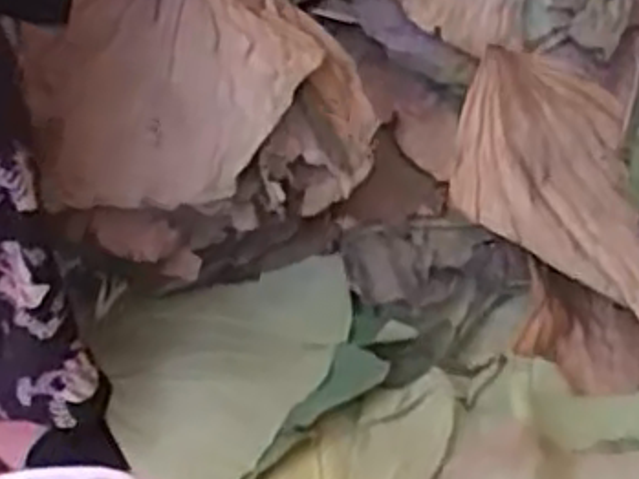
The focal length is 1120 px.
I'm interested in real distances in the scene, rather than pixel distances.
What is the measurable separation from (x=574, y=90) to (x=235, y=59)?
29.5cm

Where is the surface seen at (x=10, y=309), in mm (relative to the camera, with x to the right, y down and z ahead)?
(-225, 51, 875)

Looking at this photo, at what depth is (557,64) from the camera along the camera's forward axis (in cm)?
96.8

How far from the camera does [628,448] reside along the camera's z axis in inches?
32.73

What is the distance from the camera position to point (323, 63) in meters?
0.923

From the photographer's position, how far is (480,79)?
0.903 metres

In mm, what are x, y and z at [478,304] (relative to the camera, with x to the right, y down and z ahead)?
(143, 58, 995)

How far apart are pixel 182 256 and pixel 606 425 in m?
0.373

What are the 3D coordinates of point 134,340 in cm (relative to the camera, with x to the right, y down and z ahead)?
(-15.6, 8.7, 100.6)

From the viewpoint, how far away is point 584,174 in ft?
3.083

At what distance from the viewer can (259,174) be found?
88.4 cm

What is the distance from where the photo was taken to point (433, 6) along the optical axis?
976 millimetres

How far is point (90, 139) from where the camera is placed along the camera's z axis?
92.0 cm

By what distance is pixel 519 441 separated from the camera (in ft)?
2.619
